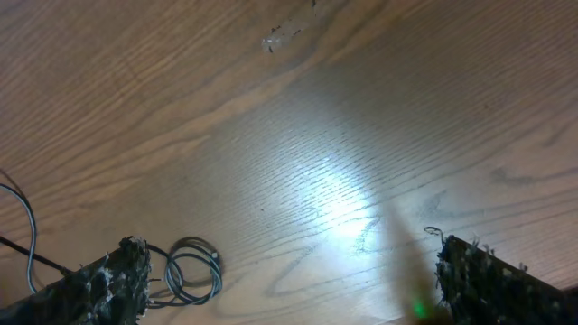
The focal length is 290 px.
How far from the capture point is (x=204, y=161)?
1.077 feet

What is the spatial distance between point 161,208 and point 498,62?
388 millimetres

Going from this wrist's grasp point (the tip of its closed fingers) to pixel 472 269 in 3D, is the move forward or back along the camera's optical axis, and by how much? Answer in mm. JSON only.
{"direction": "back", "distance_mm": 19}

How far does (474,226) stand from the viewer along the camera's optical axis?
33.1 centimetres

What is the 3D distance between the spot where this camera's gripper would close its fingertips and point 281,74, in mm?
222

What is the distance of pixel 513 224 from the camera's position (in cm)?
32.6

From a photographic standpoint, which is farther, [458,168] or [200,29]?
[458,168]

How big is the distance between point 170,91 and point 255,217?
169 millimetres

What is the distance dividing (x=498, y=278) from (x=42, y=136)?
428 mm

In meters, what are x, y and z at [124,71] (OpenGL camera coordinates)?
(-0.164, 0.090, -0.295)

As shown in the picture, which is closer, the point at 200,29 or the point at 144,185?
the point at 200,29

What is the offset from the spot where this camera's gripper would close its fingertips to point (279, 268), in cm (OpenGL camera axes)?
(-0.9, -10.6, -28.8)

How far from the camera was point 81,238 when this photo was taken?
0.393 metres

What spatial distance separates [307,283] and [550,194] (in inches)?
11.57

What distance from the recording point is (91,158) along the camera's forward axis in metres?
0.340

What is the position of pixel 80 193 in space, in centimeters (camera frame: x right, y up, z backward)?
(-25.6, -4.1, -36.2)

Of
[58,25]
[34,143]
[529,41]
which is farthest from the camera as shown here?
[34,143]

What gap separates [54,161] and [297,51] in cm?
31.4

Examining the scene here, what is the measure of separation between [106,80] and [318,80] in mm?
218

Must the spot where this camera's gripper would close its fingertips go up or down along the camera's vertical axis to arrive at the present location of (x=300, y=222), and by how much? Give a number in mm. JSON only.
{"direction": "down", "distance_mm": 39}

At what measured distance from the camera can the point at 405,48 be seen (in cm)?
26.3

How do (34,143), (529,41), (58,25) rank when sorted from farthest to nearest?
(34,143) → (58,25) → (529,41)

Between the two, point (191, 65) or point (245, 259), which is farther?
point (245, 259)

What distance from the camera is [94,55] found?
291 mm

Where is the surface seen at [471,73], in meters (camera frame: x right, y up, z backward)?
(0.170, 0.080, -0.266)

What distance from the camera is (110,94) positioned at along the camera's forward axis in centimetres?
30.6

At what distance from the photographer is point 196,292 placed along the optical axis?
41.4 centimetres
